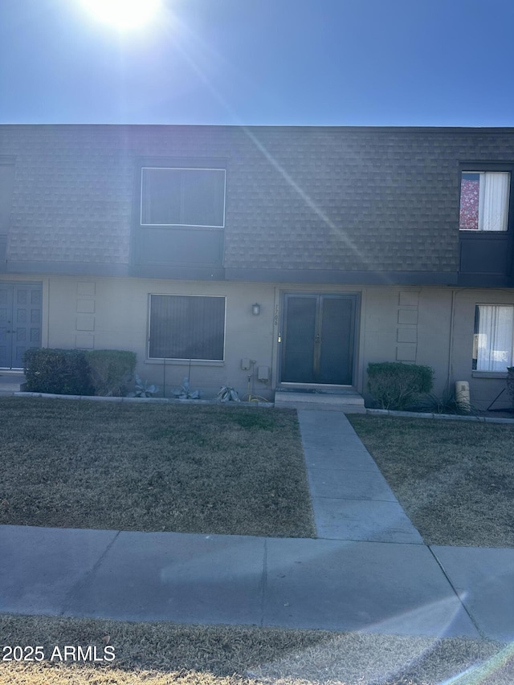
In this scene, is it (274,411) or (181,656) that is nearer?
(181,656)

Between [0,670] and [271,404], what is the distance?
7.92 meters

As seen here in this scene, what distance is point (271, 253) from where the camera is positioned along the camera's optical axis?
438 inches

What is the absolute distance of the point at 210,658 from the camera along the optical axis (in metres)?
3.13

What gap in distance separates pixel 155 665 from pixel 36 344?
1073 cm

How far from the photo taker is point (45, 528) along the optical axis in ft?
15.9

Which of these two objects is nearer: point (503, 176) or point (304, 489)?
point (304, 489)

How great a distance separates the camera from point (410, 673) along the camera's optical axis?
3.06 meters

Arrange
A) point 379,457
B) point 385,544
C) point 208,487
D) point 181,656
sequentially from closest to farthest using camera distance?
point 181,656 → point 385,544 → point 208,487 → point 379,457

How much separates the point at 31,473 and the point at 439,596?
4541 mm

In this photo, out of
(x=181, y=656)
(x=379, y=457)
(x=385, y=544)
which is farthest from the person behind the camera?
(x=379, y=457)

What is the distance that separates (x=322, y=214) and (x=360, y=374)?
140 inches

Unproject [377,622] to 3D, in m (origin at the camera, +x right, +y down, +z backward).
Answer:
(0.80, 1.86, -3.51)

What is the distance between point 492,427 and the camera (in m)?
9.39

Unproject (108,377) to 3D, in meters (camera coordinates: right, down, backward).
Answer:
(-3.11, 0.73, -11.09)

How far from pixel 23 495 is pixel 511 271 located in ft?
33.0

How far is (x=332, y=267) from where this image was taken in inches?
435

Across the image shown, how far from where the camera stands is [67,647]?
3193 millimetres

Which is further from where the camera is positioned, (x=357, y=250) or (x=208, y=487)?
(x=357, y=250)

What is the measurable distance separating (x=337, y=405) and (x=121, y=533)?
645cm

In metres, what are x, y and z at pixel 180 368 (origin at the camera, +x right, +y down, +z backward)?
(-1.73, 0.58, -11.94)

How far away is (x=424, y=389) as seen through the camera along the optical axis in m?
10.8

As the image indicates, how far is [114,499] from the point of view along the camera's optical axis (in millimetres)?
5488
